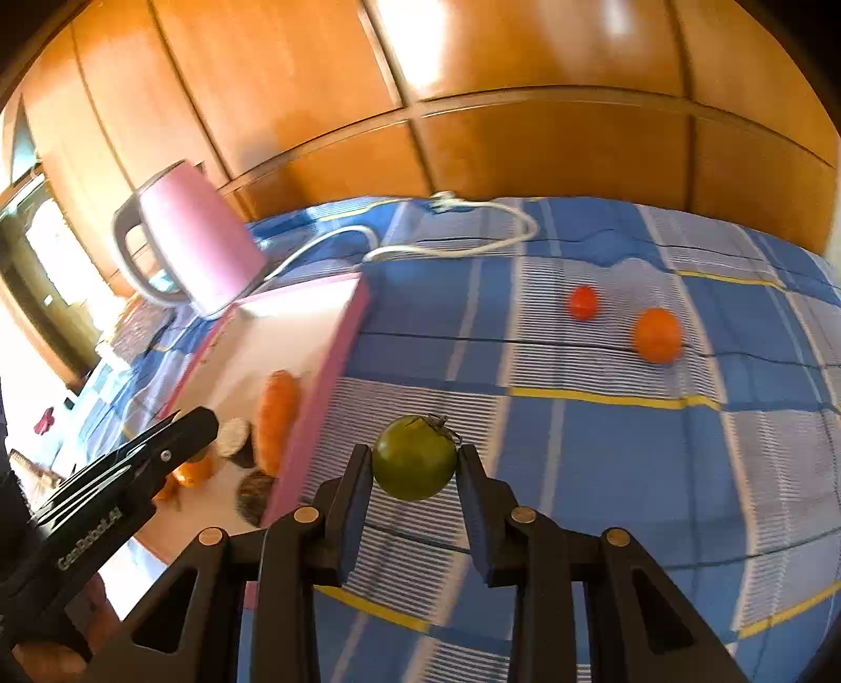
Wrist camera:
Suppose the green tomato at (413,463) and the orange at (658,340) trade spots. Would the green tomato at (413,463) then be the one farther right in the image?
yes
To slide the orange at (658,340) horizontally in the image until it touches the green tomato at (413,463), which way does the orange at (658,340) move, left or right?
left
